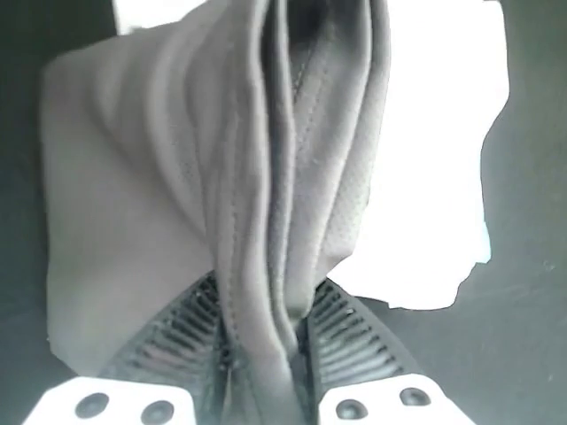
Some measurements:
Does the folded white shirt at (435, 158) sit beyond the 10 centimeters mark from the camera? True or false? true
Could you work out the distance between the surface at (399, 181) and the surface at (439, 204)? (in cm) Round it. 3 centimeters
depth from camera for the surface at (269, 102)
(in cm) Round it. 13 centimeters
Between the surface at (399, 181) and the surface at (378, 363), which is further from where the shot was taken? the surface at (399, 181)
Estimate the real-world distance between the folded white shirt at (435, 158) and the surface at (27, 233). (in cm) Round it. 23 centimeters
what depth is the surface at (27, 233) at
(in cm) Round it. 22 centimeters
